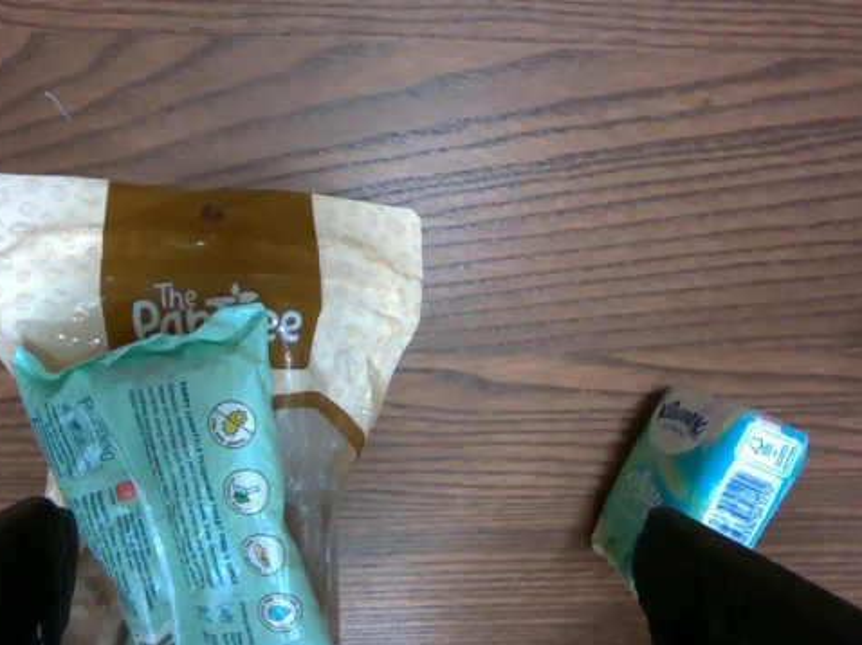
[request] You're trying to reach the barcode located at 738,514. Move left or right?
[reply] Right
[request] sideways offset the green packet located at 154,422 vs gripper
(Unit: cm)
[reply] 5.2cm left
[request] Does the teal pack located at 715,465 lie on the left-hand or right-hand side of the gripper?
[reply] Right
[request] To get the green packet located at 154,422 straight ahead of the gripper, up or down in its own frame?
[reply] Down
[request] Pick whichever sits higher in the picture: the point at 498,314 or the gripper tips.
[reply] The point at 498,314
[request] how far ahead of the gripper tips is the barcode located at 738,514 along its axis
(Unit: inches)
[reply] About 2.9in
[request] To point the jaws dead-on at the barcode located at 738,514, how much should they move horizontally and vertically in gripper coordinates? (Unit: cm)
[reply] 12.8cm right, then 6.7cm down
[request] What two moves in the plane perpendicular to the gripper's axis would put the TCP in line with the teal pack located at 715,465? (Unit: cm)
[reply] 12.2cm right, then 5.5cm down
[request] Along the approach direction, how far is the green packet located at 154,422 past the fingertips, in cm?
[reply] About 6.0cm
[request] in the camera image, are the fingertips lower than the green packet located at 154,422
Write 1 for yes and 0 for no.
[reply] 1
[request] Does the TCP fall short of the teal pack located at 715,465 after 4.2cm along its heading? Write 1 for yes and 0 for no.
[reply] 1
